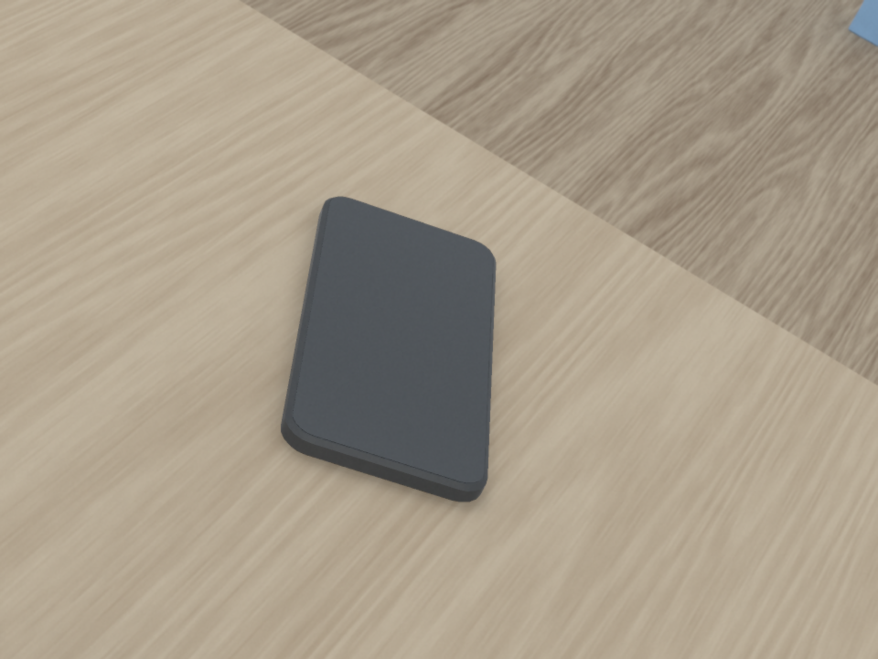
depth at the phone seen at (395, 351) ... 63 cm
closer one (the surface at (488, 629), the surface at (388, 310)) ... the surface at (488, 629)
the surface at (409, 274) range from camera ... 66 cm
